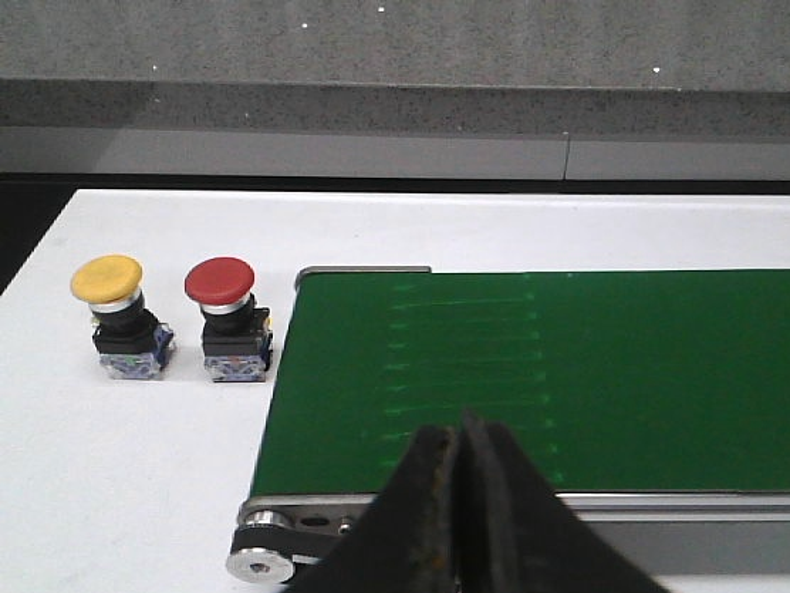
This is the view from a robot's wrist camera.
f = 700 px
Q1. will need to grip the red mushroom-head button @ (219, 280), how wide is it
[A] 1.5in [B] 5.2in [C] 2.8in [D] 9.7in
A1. A

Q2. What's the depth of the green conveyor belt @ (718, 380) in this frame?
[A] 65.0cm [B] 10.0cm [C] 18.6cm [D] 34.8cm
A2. D

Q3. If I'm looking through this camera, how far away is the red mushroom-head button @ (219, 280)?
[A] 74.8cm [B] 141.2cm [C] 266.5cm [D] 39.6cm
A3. D

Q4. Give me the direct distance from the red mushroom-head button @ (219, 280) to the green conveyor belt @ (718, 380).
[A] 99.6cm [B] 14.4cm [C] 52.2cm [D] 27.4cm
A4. D

